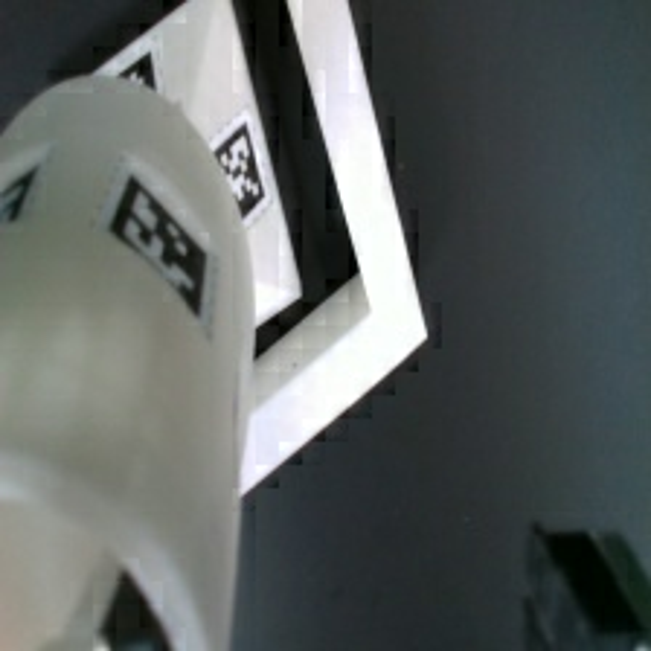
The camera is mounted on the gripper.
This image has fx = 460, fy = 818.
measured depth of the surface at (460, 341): 249 mm
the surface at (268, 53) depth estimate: 205 mm
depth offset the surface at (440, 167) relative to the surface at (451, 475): -42 mm
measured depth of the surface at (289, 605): 278 mm
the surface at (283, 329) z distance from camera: 231 mm
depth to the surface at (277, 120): 212 mm
